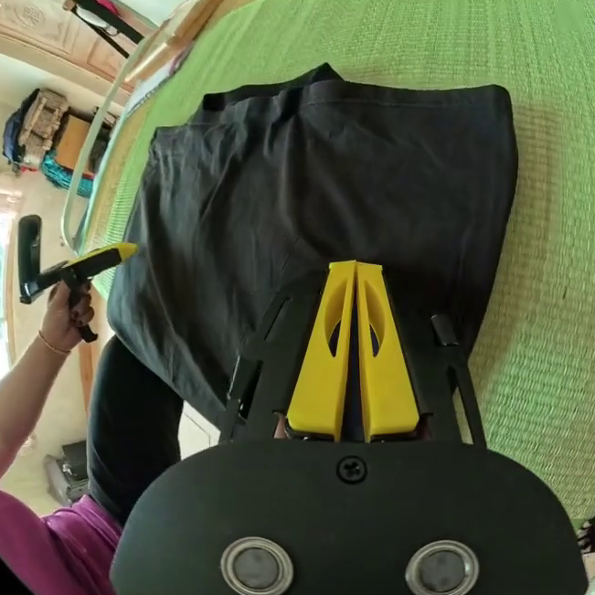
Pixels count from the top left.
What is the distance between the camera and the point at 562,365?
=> about 9.7 cm
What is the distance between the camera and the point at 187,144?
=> about 29.3 cm
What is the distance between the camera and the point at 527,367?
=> about 11.1 cm
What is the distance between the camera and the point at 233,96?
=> about 26.0 cm
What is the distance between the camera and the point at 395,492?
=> about 4.1 cm
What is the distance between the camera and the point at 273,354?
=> about 8.1 cm
